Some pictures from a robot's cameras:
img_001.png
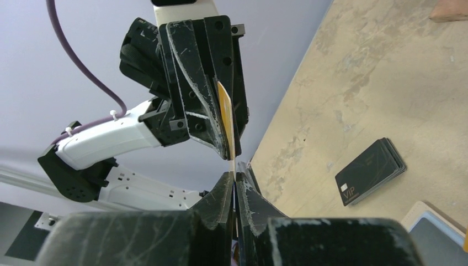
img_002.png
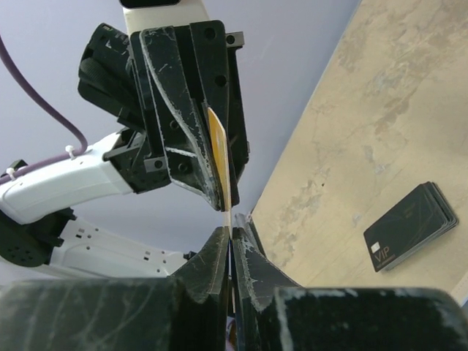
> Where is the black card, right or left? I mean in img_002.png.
right
